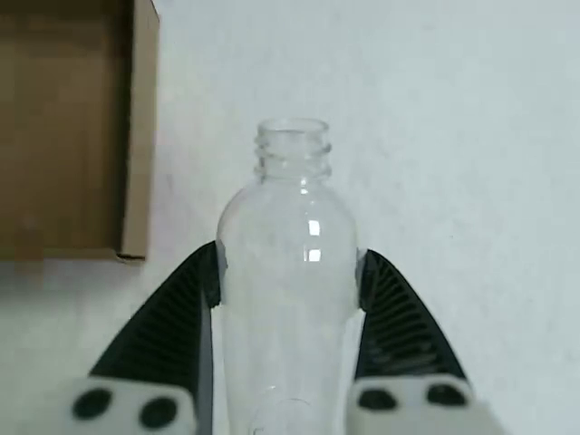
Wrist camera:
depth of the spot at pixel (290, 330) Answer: 129 millimetres
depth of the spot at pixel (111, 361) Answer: 85 millimetres
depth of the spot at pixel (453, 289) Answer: 266 millimetres
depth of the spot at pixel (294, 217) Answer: 124 millimetres
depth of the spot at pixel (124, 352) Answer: 88 millimetres
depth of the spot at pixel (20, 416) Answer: 235 millimetres
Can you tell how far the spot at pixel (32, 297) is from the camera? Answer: 244 millimetres
